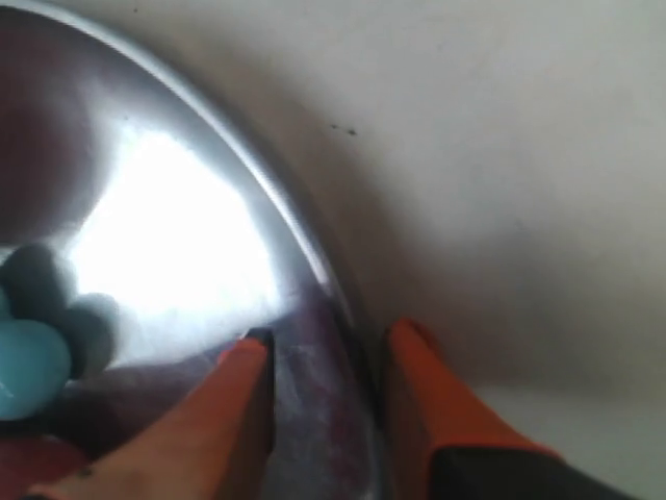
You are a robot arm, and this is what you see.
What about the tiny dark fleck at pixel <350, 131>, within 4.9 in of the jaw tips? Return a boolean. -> true
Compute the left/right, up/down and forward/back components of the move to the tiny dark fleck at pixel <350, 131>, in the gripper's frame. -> right by 0.2 in, up by 1.9 in and forward by 1.3 in
